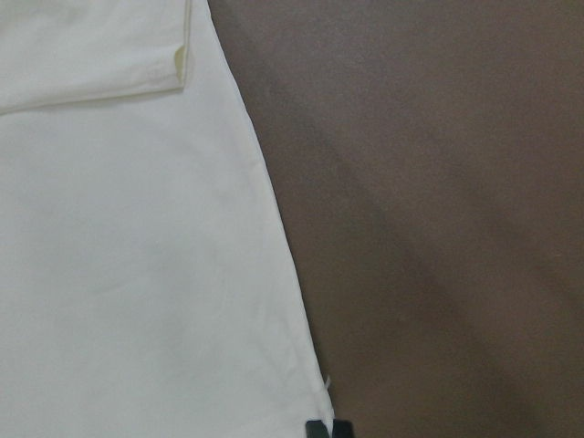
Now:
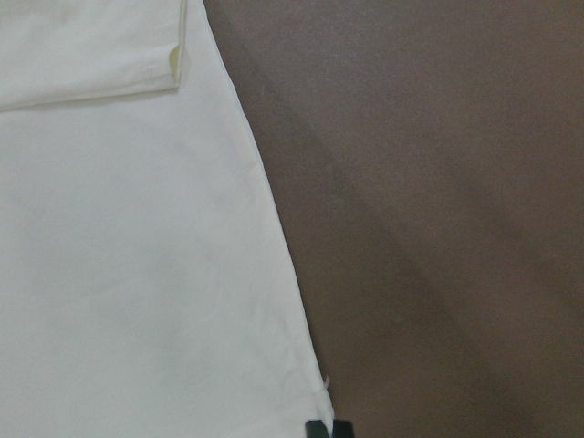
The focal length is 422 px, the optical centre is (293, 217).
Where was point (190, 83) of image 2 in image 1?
[195, 83]
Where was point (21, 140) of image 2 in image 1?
[27, 139]
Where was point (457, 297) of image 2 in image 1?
[462, 296]
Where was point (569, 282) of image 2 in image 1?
[573, 281]
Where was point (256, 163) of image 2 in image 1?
[262, 163]
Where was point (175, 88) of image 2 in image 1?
[180, 89]
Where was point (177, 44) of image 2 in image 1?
[182, 44]
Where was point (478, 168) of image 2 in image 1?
[483, 168]
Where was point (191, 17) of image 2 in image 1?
[196, 18]
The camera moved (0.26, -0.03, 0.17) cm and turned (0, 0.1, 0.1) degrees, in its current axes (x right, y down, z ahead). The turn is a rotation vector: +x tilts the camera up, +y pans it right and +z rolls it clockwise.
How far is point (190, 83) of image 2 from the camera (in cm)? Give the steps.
Match in image 1: (195, 83)
Lens distortion: small
Without the rotation = (195, 83) rotated by (0, -0.1, -0.1) degrees = (194, 83)
Disparity in x = 194 − 190 = 4 px, too small to triangulate
Estimated depth ≈ 25.3 cm
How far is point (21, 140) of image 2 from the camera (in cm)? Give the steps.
Match in image 1: (27, 139)
Lens distortion: small
Without the rotation = (27, 139) rotated by (0, -0.1, -0.1) degrees = (26, 139)
Disparity in x = 26 − 21 = 5 px, too small to triangulate
Estimated depth ≈ 27.0 cm
